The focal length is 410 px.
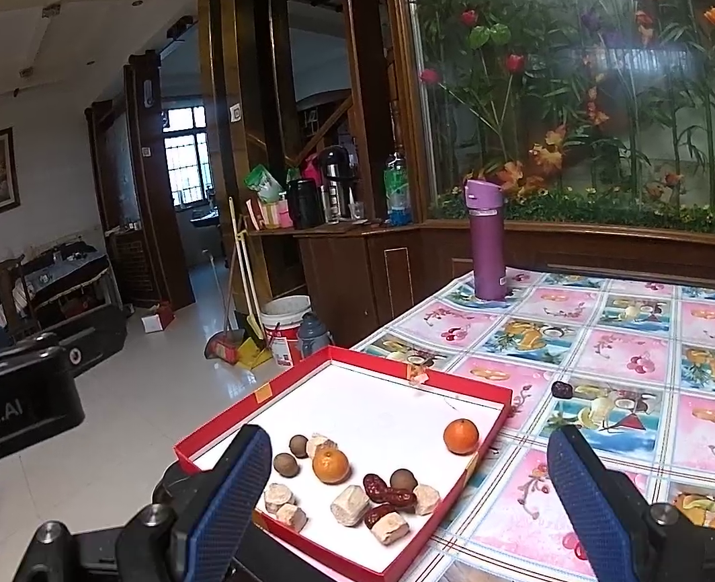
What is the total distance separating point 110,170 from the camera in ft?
13.359

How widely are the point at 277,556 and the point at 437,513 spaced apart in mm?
131

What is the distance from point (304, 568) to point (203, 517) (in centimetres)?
24.3

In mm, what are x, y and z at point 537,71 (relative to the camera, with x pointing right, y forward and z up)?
(644, 1287, 837)

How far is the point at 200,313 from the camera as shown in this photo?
3432 millimetres

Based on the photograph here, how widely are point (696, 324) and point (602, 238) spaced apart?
2.817 ft

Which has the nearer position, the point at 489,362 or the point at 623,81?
the point at 489,362

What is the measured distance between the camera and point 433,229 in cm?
169.3

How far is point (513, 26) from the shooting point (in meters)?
1.274

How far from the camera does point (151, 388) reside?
86.48 inches

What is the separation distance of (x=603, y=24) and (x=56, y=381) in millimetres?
1684

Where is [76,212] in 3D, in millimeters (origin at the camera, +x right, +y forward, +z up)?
(-3369, 4032, 963)

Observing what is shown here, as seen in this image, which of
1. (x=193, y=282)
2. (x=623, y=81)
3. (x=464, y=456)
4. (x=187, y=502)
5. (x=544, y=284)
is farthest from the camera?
(x=193, y=282)

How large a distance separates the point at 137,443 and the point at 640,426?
198.6 cm

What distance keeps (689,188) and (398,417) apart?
1.398 meters

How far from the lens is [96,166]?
4.080 m

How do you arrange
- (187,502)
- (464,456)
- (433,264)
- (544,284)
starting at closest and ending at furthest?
(187,502)
(464,456)
(544,284)
(433,264)

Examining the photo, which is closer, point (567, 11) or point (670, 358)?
point (670, 358)

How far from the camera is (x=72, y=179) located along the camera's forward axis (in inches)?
155.20

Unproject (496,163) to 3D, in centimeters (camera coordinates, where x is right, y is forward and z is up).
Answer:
(54.2, 152.9, 51.7)

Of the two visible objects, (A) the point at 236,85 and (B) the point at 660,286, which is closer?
(B) the point at 660,286

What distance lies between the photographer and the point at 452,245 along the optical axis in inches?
65.61

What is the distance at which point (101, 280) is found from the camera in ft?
11.518
